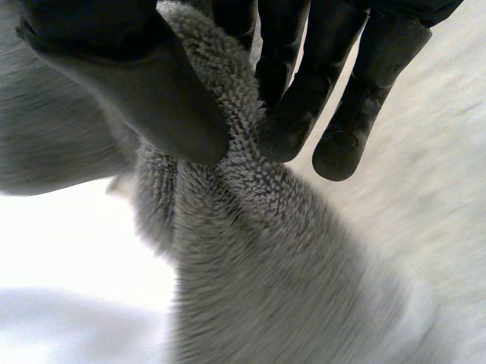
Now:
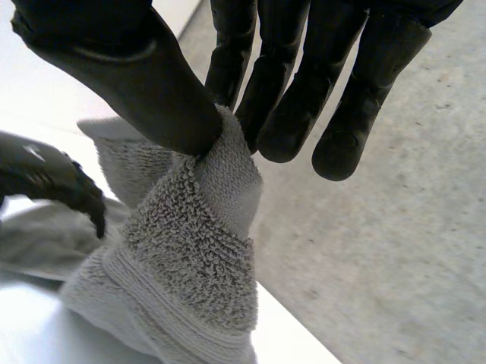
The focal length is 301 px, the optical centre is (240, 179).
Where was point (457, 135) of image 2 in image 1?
out of view
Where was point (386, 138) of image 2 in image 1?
[413, 145]
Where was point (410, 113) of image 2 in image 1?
[438, 113]
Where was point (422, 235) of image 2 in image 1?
[479, 257]
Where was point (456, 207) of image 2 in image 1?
out of view
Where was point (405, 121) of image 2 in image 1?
[433, 123]
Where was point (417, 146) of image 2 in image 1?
[453, 150]
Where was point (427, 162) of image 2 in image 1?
[469, 168]
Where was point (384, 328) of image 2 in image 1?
out of view
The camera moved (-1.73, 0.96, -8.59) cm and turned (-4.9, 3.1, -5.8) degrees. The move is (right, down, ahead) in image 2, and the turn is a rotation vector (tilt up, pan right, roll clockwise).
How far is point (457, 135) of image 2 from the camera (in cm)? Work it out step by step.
In image 1: out of view, so can't triangulate
Estimated depth ≈ 60.1 cm
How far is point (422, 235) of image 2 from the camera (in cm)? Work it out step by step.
In image 1: (479, 257)
Lens distortion: small
Corrected for the turn = (479, 257) rotated by (4.9, -3.1, 5.8) degrees = (442, 249)
Parallax in x = 442 - 422 = 20 px
Pixels from centre = 442 - 240 = 202 px
Depth = (focal length * move right - pixels from centre * move ahead) / parallax = (301 * (-1.73) - 202 * (-8.59)) / 20 = (-520.73 - (-1735.18)) / 20 = 1214.45 / 20 = 60.7 cm
